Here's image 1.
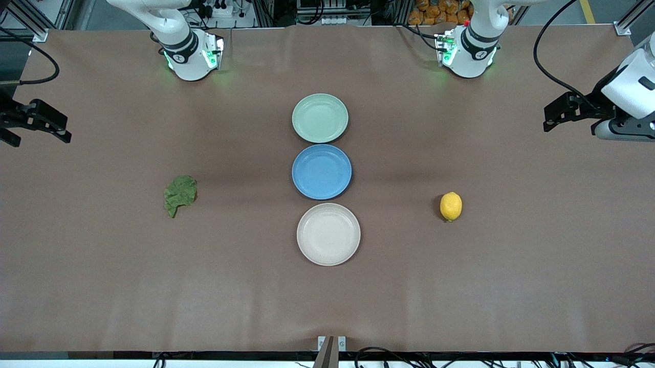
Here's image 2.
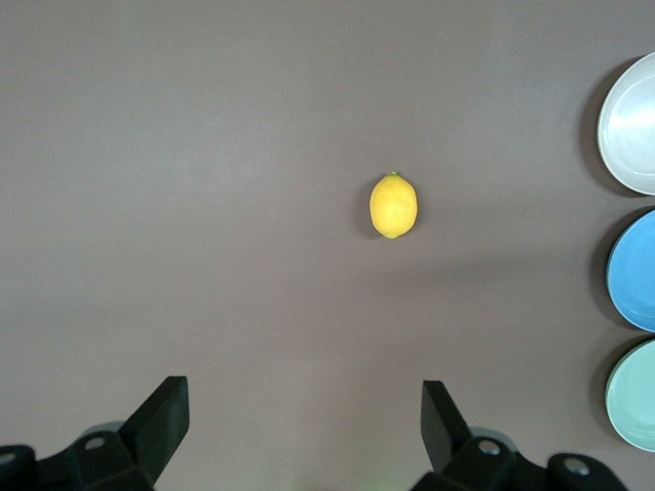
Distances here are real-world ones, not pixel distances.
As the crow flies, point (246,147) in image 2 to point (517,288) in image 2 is 455 millimetres.
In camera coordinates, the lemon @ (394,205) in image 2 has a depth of 535 millimetres.
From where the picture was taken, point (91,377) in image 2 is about 642 millimetres away.
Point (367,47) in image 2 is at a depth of 543 millimetres.
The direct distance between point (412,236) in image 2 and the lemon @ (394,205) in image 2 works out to 76 millimetres.
